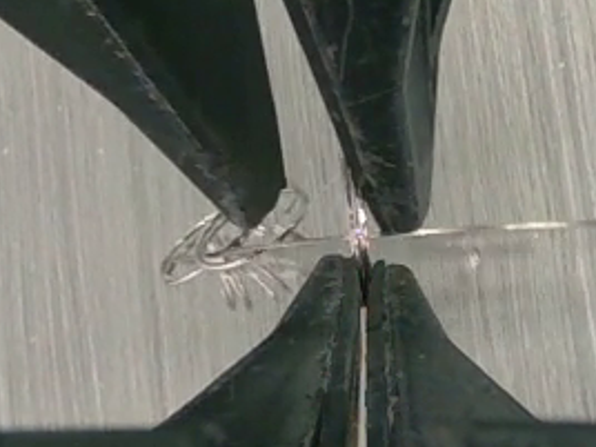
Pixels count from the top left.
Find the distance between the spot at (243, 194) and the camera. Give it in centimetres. 14.5
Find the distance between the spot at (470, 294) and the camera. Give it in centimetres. 41.9
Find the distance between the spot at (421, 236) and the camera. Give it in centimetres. 42.7
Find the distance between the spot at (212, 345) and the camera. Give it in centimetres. 45.3
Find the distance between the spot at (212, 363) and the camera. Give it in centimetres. 45.2
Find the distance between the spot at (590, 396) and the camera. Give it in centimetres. 40.0
